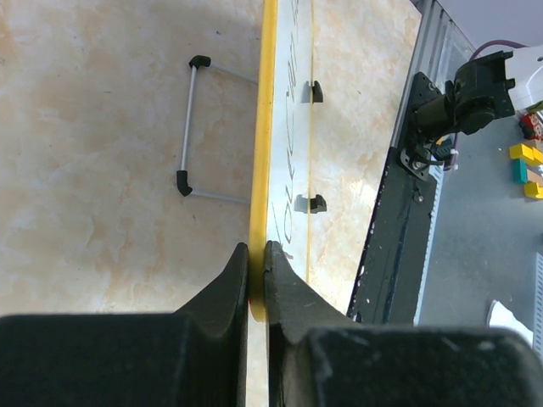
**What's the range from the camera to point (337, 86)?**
53 centimeters or so.

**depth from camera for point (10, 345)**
3 centimeters or so.

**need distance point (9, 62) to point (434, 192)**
59 centimeters

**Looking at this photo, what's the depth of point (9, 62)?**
The depth is 30 centimeters.

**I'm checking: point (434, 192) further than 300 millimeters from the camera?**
yep

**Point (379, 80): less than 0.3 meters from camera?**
nope

